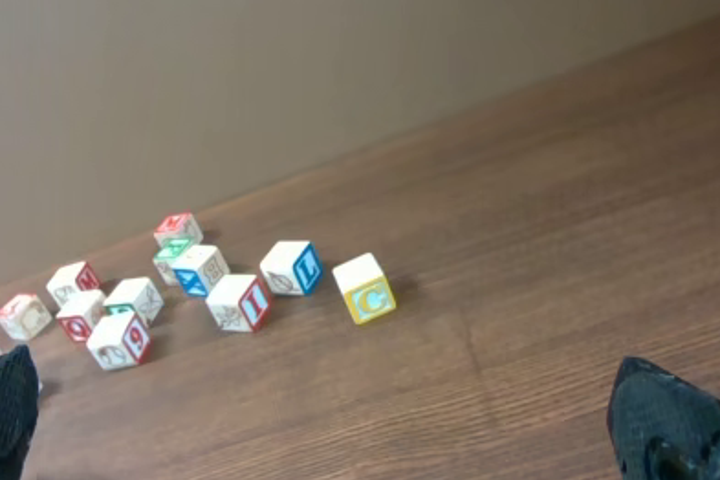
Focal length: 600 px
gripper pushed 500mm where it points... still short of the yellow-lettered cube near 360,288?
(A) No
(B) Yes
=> A
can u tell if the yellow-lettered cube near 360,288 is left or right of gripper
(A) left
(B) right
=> B
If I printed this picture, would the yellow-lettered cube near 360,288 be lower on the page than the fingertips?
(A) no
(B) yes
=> A
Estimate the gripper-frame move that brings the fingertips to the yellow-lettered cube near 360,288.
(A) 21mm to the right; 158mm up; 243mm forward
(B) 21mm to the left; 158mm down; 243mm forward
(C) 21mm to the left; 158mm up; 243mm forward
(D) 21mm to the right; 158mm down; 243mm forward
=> D
